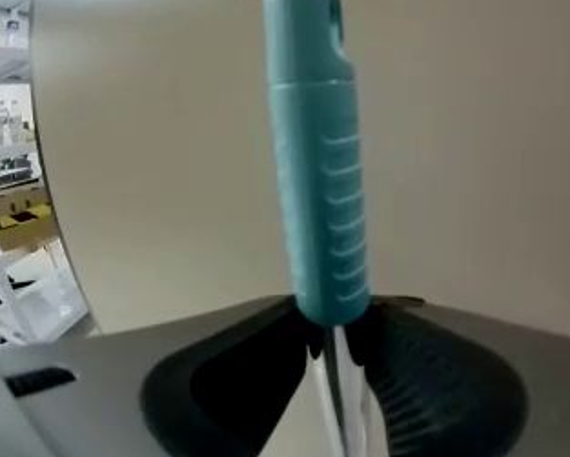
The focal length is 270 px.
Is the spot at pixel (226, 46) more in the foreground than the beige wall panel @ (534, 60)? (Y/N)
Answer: N
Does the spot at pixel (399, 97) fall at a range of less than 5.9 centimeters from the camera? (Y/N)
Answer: N
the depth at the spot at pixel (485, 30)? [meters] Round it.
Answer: 0.09
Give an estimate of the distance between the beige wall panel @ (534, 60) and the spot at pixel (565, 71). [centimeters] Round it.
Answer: 2
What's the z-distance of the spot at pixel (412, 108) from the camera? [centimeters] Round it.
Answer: 12
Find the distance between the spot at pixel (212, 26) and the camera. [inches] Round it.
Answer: 5
